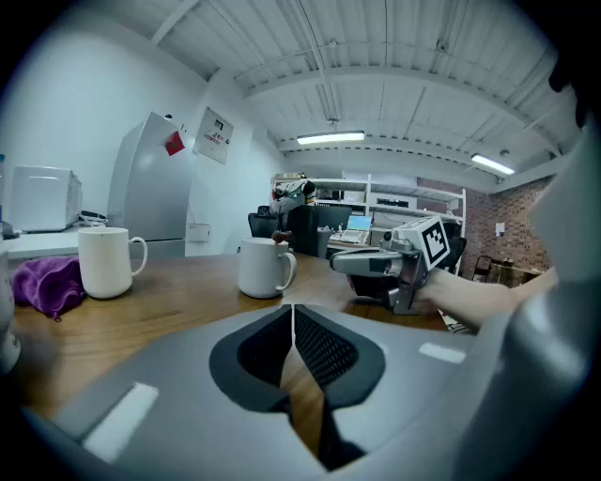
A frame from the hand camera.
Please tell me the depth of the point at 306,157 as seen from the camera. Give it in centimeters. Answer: 301.8 centimeters
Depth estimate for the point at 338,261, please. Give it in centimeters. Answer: 18.8 centimeters
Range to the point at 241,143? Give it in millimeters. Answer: 1709 millimeters
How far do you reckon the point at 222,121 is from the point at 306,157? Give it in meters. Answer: 2.092 meters
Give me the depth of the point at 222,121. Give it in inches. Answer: 51.2 inches
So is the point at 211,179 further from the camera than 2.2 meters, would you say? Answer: nope
